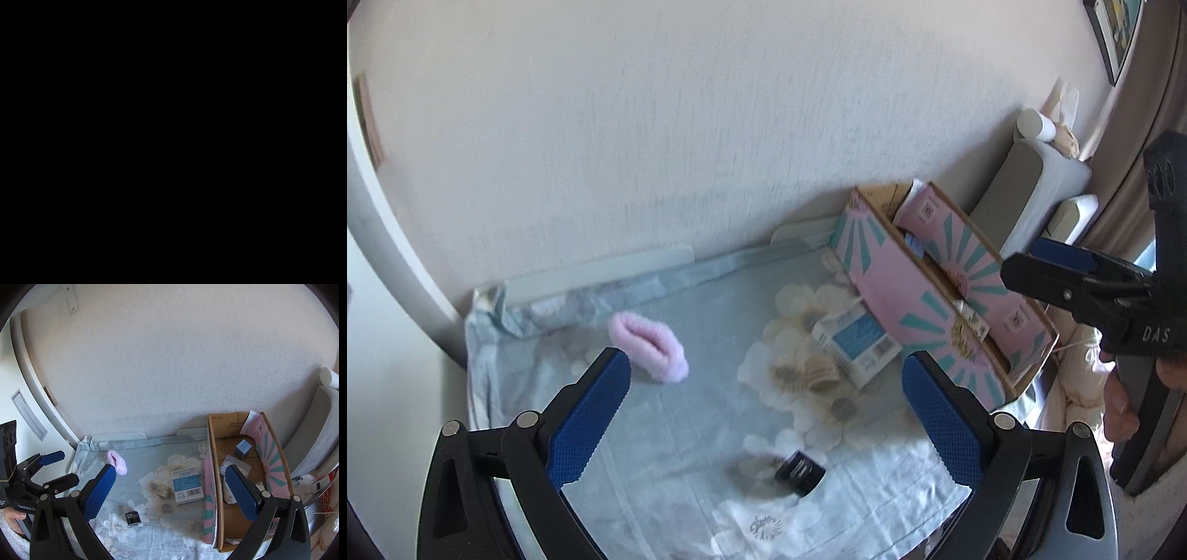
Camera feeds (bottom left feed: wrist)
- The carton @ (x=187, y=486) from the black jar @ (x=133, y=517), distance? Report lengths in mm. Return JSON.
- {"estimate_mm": 149}
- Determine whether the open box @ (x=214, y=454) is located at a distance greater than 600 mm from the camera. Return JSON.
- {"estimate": false}
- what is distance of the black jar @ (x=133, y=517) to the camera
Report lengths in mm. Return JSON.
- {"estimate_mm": 238}
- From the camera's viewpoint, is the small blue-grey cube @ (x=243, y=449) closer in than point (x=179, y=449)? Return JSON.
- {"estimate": true}
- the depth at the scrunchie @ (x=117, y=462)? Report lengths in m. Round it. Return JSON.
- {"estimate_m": 0.34}
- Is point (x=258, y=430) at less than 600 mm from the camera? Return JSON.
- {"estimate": true}
